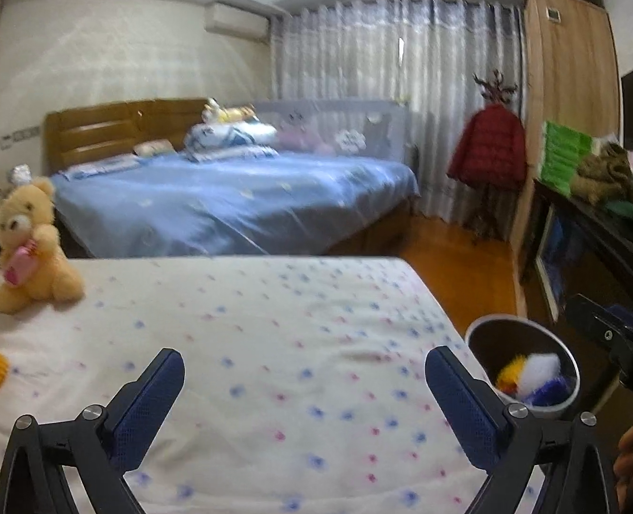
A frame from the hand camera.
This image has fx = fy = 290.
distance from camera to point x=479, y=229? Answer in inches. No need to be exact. roughly 83 inches
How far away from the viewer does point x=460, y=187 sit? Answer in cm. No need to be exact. roughly 235 centimeters
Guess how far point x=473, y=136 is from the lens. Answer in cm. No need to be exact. roughly 194 centimeters
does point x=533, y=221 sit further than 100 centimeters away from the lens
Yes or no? yes
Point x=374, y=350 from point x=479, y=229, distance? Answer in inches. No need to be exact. roughly 88 inches
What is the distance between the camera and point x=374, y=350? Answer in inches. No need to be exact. roughly 12 inches
